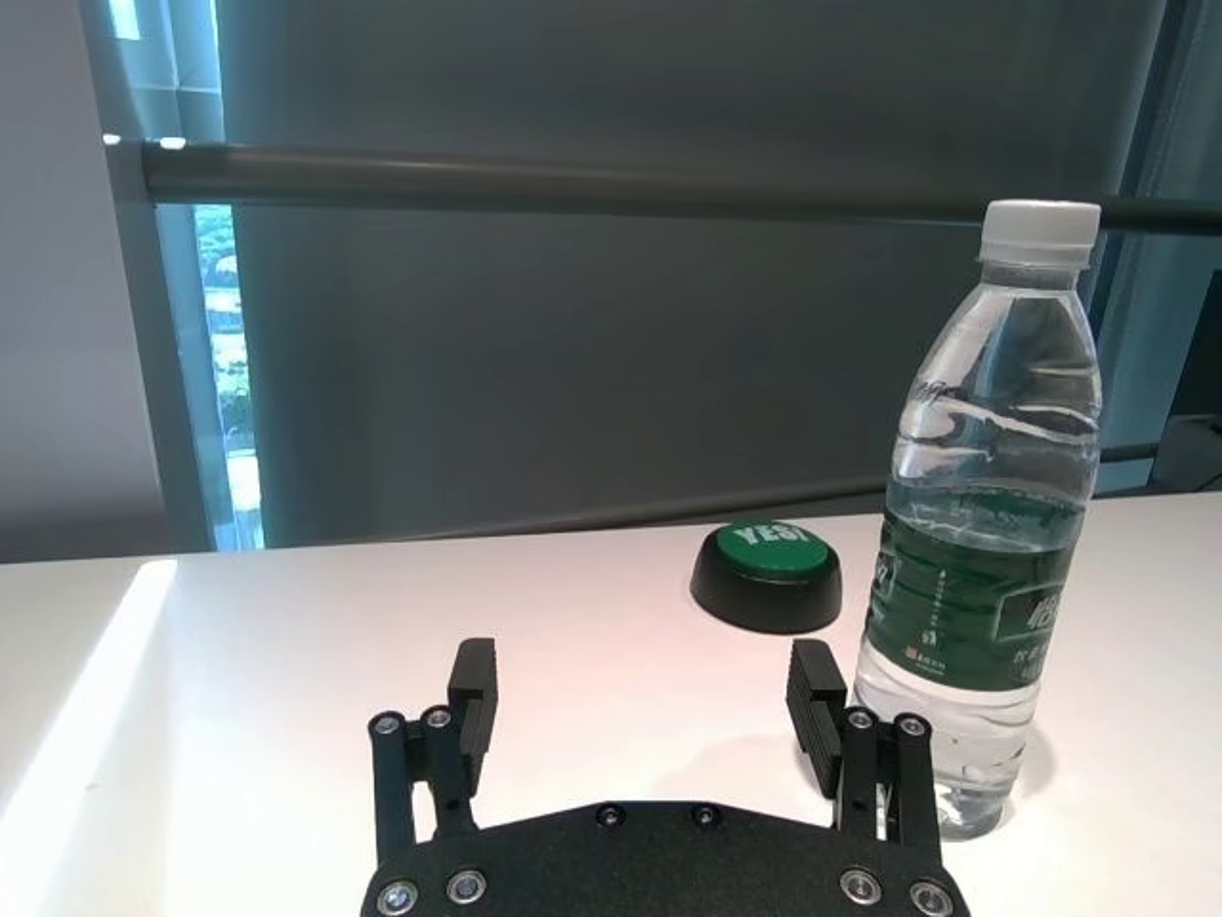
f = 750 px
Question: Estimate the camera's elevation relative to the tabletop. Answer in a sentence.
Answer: The camera is at 22.3 cm.

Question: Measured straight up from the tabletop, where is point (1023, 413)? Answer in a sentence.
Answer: It's 16.5 cm up.

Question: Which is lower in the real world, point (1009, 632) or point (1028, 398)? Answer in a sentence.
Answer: Point (1009, 632) is lower.

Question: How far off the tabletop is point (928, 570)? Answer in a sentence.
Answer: It's 10.7 cm up.

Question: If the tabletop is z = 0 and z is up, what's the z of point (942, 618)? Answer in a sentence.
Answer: Its height is 9.3 cm.

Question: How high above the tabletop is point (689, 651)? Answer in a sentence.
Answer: It's 0.0 cm up.

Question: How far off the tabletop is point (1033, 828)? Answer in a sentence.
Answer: It's 0.0 cm up.

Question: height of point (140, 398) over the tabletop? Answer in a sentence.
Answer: It's 8.6 cm up.

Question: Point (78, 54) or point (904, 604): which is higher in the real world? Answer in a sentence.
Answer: It's point (78, 54).

